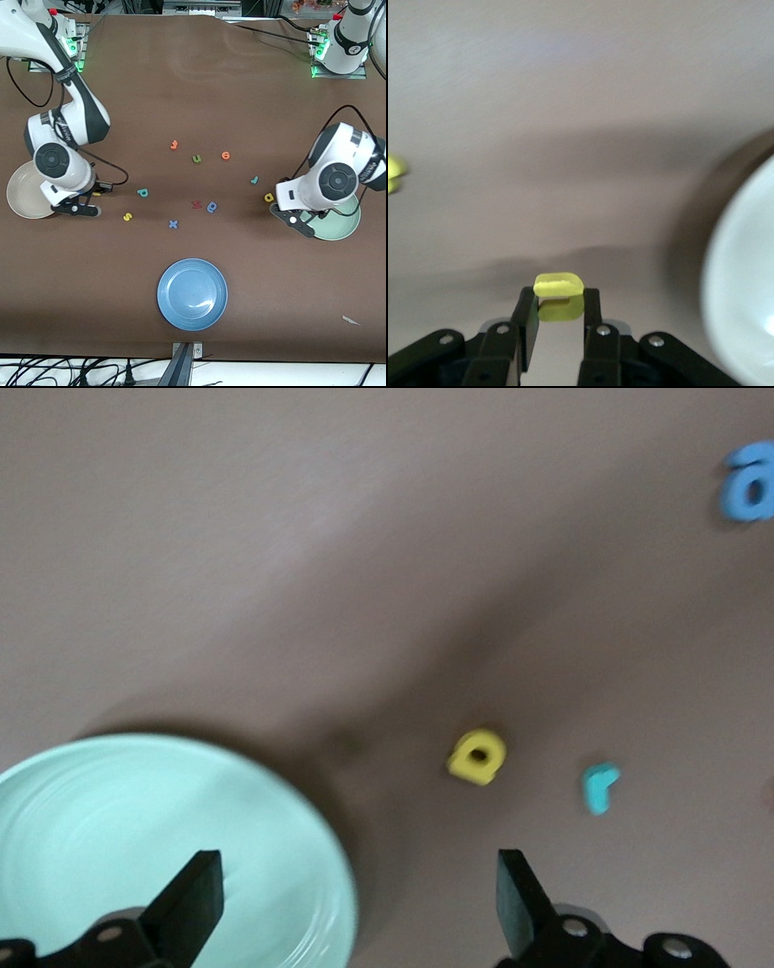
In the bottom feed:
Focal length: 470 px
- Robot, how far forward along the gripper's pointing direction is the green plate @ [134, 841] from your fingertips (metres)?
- 0.07 metres.
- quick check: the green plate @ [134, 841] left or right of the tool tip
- Left.
